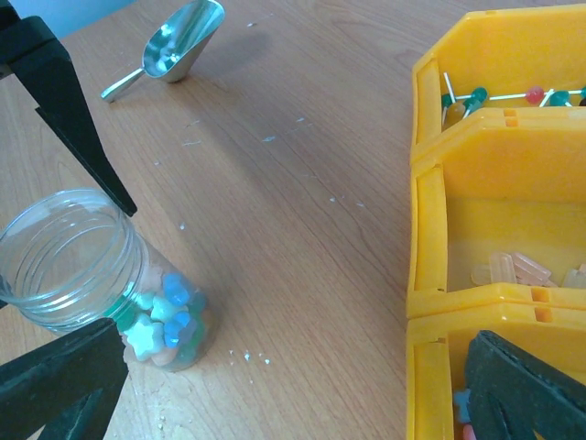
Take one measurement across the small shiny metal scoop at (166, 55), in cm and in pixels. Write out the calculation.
Actual span ~ 6.0 cm
Opposite edges: (149, 40), (186, 73)
Span in the image = sqrt((186 - 149)**2 + (73 - 40)**2) = 50 px
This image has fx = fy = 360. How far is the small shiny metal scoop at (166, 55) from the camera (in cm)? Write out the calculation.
Depth = focal length * actual span / span in the image = 360 * 6.0 / 50 = 43.2 cm
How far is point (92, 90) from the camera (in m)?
0.467
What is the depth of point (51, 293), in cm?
15.7
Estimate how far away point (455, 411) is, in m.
0.196
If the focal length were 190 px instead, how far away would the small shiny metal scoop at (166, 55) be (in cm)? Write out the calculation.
Depth = focal length * actual span / span in the image = 190 * 6.0 / 50 = 22.8 cm
